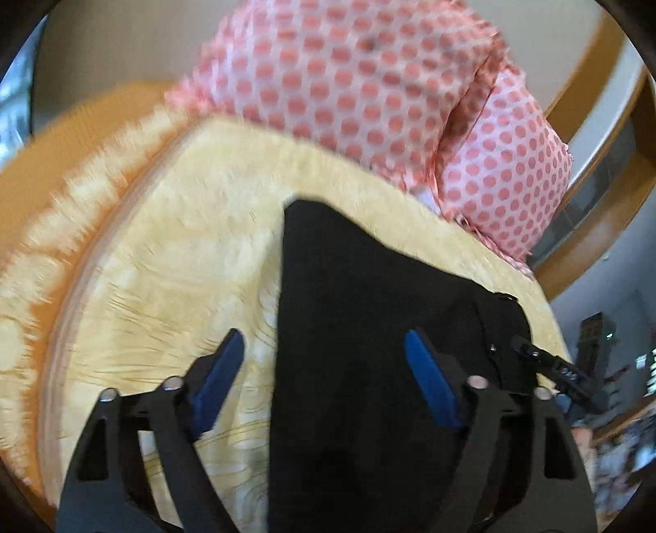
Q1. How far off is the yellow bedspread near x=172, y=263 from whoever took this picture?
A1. 15.3cm

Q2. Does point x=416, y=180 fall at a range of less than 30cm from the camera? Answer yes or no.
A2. no

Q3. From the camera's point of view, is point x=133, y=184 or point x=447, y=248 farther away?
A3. point x=447, y=248

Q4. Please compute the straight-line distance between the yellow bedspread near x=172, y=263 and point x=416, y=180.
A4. 41.1cm

